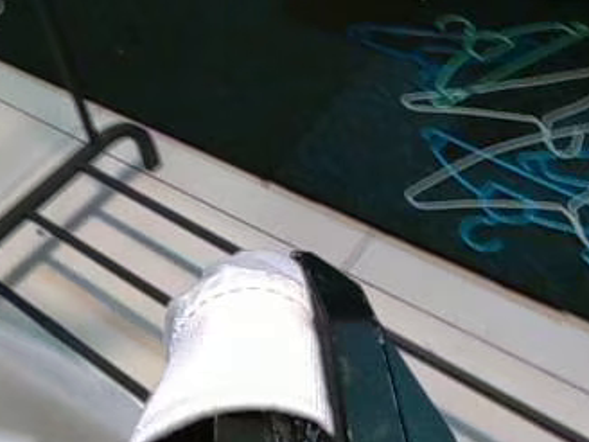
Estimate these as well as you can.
Depth reading at pixel 358,234? Answer: approx. 101.6 cm
Roughly how far is pixel 315,187 from pixel 361,137 in the actual scene? Answer: approx. 11.8 cm
Compute the depth of pixel 361,137 in camera coordinates. Answer: approx. 111.2 cm
